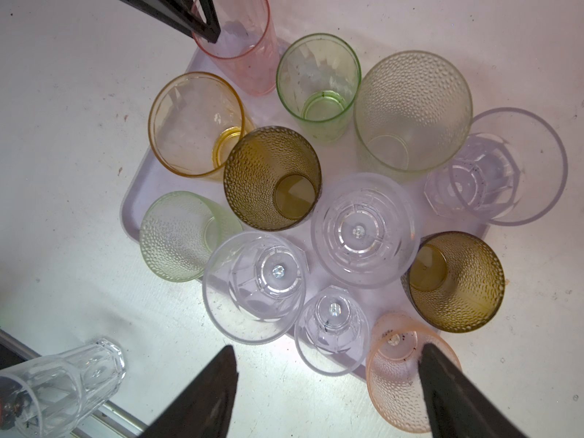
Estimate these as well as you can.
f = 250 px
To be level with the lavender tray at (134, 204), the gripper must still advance 215 mm.
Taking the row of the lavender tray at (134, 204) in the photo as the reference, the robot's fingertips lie below it.
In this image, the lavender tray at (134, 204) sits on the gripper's left.
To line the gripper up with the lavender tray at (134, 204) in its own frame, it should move 241 mm left and 34 mm down.
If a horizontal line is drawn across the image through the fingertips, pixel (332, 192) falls above it.
